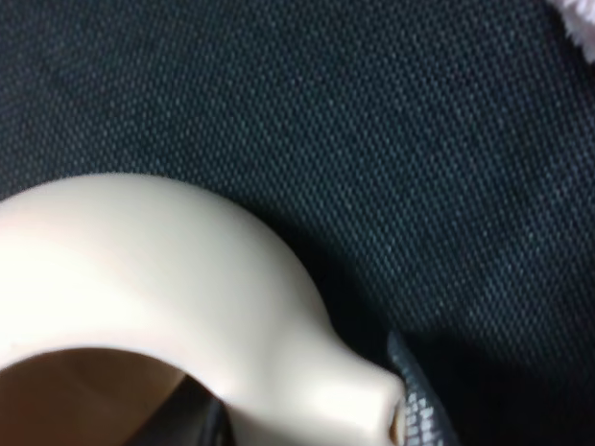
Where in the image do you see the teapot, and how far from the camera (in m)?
(130, 263), 0.092 m

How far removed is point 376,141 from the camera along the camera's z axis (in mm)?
138

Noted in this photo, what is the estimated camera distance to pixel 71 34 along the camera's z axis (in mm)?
140

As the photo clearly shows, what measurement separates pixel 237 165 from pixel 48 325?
66mm

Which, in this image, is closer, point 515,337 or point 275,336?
point 275,336

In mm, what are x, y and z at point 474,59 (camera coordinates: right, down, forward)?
(39, -36, 131)

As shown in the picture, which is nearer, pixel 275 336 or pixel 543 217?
pixel 275 336

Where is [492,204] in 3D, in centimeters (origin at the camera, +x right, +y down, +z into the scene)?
(4.6, -0.4, 13.8)

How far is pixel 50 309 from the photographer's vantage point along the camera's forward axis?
3.49 inches

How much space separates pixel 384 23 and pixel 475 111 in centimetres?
2.9

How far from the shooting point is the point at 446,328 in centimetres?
14.7

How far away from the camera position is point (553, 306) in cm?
14.2

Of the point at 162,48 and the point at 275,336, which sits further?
the point at 162,48

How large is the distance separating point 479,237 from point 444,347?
30 millimetres

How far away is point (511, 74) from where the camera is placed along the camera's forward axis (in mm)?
131

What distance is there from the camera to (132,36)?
0.138 m

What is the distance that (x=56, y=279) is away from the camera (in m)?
0.090
